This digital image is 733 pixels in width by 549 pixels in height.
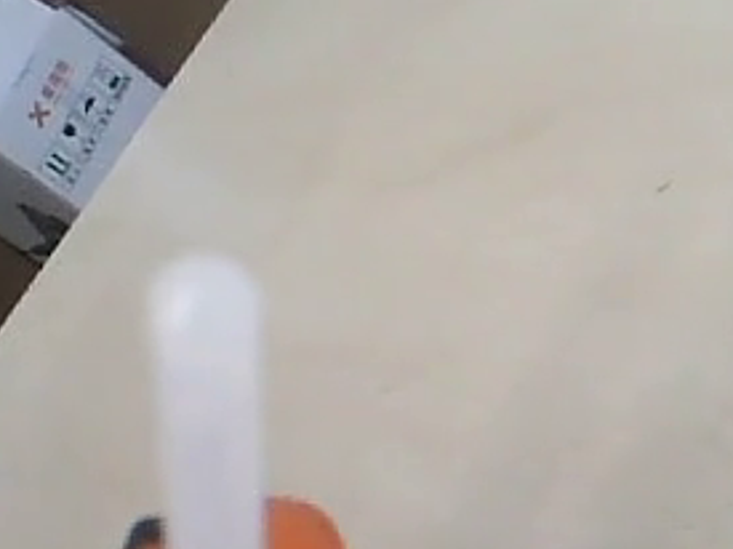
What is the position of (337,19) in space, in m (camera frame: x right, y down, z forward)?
(-0.020, -0.171, 0.886)

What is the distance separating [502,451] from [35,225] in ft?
5.355

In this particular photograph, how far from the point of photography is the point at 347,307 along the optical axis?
628 mm

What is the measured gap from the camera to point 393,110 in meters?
0.730

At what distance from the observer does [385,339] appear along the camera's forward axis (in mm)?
587

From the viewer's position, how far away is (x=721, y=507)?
1.307ft

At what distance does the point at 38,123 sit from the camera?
181.1cm

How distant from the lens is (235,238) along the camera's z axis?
77.5cm

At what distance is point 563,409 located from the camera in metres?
0.473

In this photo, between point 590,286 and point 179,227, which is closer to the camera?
point 590,286

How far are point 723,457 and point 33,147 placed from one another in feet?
5.016

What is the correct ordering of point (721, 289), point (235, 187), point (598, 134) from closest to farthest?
point (721, 289), point (598, 134), point (235, 187)

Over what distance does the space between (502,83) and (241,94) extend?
0.311 m

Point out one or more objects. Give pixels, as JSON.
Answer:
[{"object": "stick", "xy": [211, 483]}]

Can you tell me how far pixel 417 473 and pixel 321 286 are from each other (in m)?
0.172

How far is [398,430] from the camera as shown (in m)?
0.536

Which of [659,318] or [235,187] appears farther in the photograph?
[235,187]

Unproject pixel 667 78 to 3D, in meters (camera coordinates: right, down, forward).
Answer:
(0.121, -0.080, 0.556)
